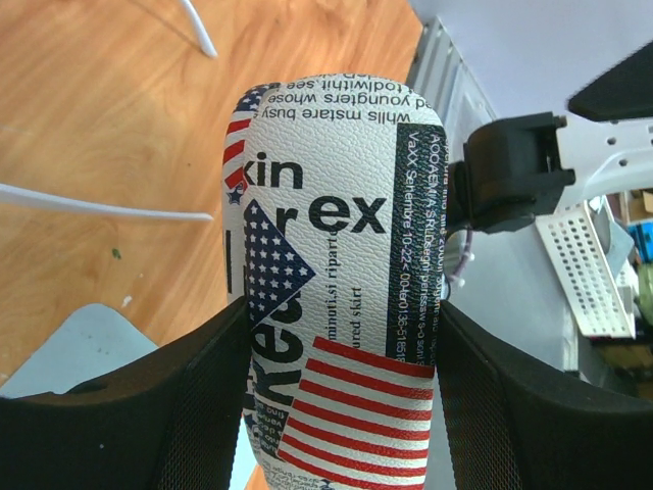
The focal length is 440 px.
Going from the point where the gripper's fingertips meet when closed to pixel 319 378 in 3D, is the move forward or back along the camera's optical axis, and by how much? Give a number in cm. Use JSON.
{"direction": "back", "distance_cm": 2.3}

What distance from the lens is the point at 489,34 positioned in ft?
1.94

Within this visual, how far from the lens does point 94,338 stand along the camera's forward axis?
0.722 ft

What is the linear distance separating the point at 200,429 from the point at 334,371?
4.9 centimetres

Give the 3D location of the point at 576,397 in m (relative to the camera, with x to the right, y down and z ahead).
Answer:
(0.039, 0.023, 0.066)

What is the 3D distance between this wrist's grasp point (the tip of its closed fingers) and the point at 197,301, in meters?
0.14

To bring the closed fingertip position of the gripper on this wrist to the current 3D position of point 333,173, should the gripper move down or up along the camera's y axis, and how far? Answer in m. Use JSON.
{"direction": "up", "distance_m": 0.039}

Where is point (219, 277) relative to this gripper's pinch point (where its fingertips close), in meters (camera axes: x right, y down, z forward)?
(-0.072, 0.000, 0.129)

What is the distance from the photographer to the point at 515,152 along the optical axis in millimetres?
338

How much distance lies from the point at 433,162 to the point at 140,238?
18.5cm

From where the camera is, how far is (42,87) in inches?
8.86

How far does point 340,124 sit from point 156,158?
7.10 inches

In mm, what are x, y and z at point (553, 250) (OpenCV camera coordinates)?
(397, 10, 750)

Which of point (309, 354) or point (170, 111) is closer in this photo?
point (309, 354)

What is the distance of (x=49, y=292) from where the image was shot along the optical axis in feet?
0.69

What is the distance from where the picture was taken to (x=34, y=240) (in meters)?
0.21

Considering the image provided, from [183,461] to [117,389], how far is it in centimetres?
1.7

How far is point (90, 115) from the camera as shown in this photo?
0.24 meters

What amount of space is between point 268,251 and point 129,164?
6.40 inches

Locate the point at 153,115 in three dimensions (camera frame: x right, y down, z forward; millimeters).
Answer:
(-103, -77, 266)

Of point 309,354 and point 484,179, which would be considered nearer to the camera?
point 309,354

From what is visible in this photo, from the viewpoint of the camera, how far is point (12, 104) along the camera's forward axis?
21.4 cm

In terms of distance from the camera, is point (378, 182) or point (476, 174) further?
point (476, 174)

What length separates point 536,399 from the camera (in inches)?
2.48

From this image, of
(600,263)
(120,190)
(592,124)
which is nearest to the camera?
(120,190)

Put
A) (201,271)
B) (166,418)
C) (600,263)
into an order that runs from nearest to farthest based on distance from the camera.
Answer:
(166,418) < (201,271) < (600,263)

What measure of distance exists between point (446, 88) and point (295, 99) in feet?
1.70
